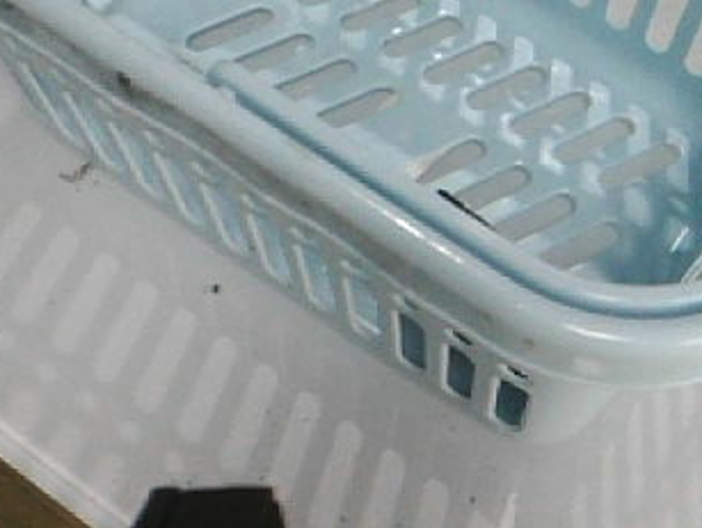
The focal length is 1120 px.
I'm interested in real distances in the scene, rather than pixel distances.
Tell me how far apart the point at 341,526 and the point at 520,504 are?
6.4cm

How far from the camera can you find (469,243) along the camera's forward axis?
9.44 inches

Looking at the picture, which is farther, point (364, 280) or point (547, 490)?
point (547, 490)

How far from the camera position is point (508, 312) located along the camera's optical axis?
0.233m

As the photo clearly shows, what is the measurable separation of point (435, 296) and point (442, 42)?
0.254 meters

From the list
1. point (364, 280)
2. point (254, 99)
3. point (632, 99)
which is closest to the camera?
point (254, 99)

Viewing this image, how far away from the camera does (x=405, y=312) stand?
0.338 m

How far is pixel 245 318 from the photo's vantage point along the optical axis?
43.3cm

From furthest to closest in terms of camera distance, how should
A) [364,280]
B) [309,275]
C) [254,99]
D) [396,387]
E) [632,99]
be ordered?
[632,99] → [396,387] → [309,275] → [364,280] → [254,99]

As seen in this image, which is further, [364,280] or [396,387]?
[396,387]

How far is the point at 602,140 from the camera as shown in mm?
458

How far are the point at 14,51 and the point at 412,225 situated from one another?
0.190m

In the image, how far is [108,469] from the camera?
1.349 ft

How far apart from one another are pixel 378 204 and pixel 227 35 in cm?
25.8

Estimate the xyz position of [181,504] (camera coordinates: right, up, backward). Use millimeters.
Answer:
(-16, -23, -111)

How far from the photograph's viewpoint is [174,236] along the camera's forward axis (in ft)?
1.469

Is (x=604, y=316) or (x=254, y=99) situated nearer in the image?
(x=604, y=316)

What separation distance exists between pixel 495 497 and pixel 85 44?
223 millimetres

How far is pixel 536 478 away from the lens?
1.329 feet

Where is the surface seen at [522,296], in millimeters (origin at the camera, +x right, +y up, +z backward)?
(36, -7, -233)

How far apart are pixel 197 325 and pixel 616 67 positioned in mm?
203

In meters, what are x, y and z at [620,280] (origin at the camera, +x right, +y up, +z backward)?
(0.105, -0.006, -0.429)

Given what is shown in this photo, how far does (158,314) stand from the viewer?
43.5 centimetres
